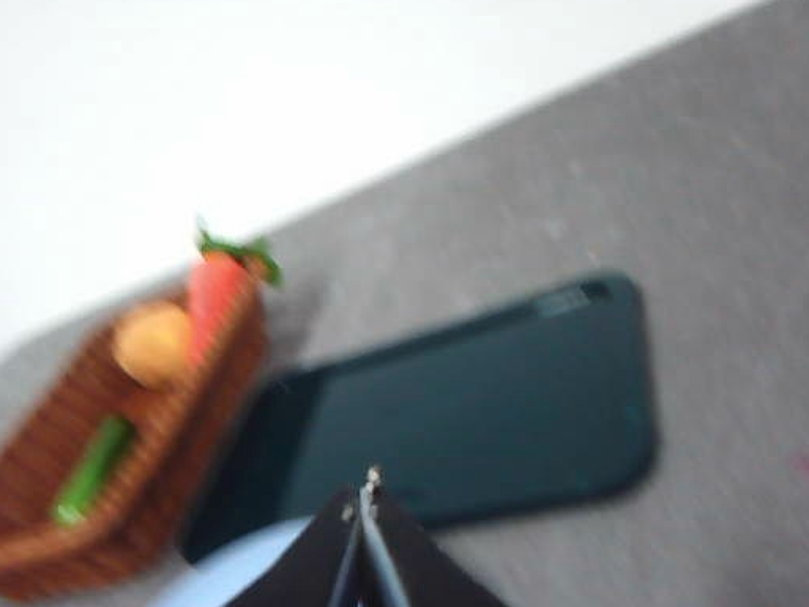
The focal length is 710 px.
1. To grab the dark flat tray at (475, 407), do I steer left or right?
Right.
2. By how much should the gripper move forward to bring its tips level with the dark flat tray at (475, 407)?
22.9 cm.
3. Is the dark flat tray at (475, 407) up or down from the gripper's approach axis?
Down.
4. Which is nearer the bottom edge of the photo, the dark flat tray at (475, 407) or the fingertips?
The fingertips.
